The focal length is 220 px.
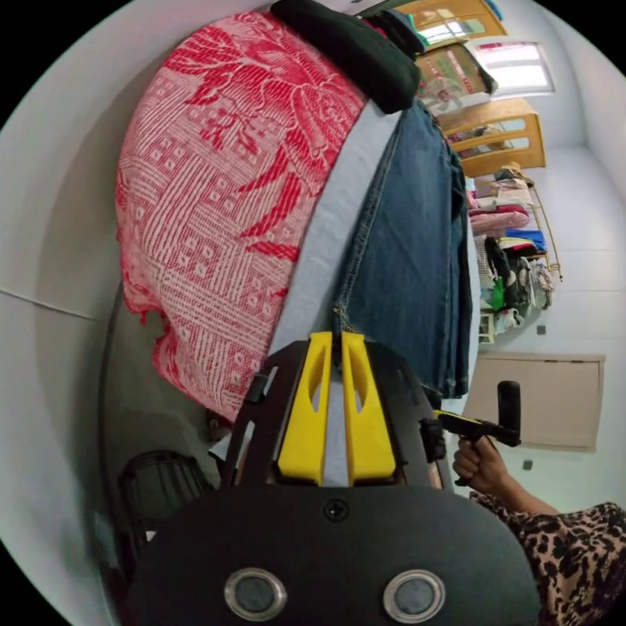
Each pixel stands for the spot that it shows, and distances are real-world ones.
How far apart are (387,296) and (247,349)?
18.7 cm

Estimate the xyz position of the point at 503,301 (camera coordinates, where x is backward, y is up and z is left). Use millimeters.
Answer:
(-1646, 168, -1845)

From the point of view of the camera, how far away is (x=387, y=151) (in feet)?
1.03

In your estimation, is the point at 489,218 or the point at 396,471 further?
the point at 489,218

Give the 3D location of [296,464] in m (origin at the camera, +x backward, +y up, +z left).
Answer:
(-0.058, -0.046, 0.006)

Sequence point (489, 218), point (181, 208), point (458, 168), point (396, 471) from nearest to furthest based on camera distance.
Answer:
point (396, 471), point (181, 208), point (458, 168), point (489, 218)

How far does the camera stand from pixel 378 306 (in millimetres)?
252

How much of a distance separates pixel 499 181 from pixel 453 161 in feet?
7.50

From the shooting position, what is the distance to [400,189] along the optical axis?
0.32 meters

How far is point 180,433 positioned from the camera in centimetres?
73.0

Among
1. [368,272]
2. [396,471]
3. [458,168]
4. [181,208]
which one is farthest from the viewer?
[458,168]

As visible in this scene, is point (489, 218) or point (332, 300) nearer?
point (332, 300)

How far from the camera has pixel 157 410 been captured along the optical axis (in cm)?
68.5

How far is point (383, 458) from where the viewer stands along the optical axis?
0.06 m

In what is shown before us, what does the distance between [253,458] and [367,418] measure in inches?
1.65

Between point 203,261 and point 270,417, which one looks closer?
point 270,417

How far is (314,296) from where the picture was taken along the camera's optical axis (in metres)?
0.20

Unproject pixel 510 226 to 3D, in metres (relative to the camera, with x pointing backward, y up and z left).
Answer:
(-1.711, 1.032, -2.104)

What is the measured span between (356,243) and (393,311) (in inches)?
4.00

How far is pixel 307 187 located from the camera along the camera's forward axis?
0.20 meters

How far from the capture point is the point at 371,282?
9.71 inches

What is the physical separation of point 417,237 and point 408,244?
4.7cm

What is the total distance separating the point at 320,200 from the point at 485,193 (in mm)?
3072
